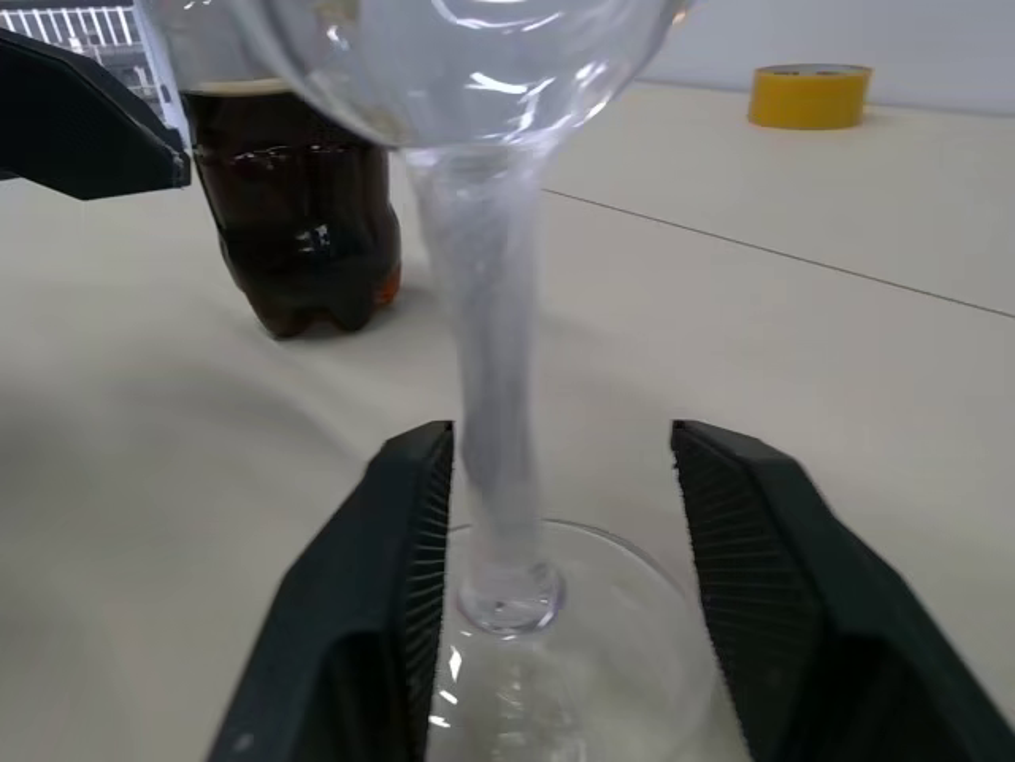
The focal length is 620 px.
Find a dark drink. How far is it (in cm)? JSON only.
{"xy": [294, 186], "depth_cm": 21.0}
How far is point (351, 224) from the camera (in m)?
0.225
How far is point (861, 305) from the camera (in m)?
0.230
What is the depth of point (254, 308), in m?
0.236
